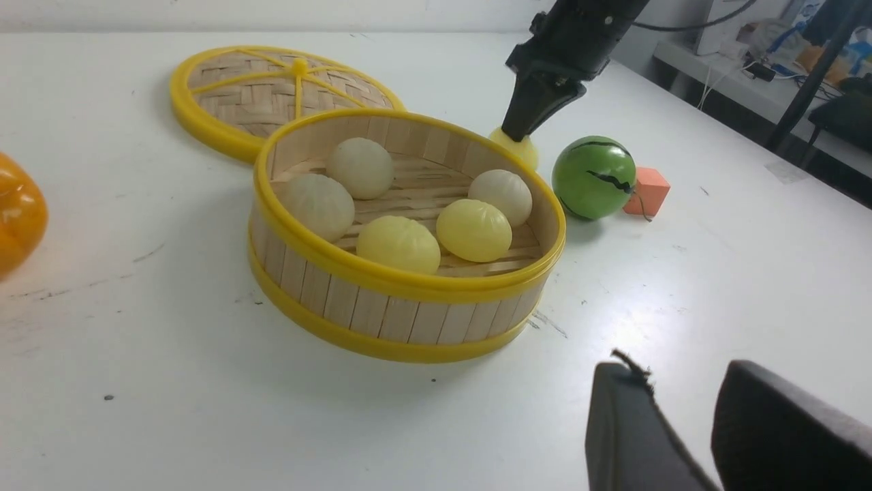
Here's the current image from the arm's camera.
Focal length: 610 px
Suppose someone pokes the watermelon ball seen at (595, 166) so it slides right in the picture; does it go away from the centre or toward the centre of the frame? Answer: Away from the centre
Moving the watermelon ball seen at (595, 166) which way, left or right, would make it less off-centre in the picture? Answer: Left
